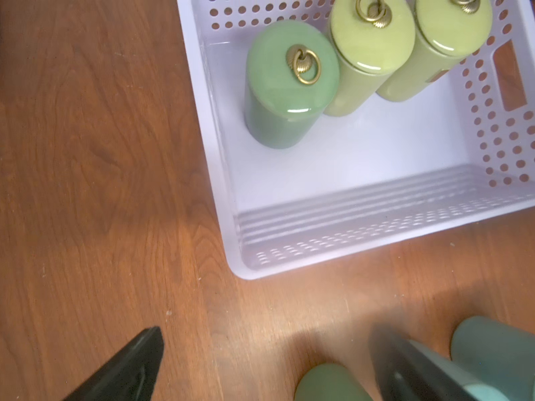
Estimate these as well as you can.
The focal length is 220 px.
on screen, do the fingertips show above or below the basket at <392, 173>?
Below
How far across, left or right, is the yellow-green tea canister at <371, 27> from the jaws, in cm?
Right by 8.8cm
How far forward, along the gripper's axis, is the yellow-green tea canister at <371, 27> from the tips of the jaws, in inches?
6.8in
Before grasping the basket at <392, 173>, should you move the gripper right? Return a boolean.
True
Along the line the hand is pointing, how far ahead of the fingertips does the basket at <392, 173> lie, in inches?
8.1in
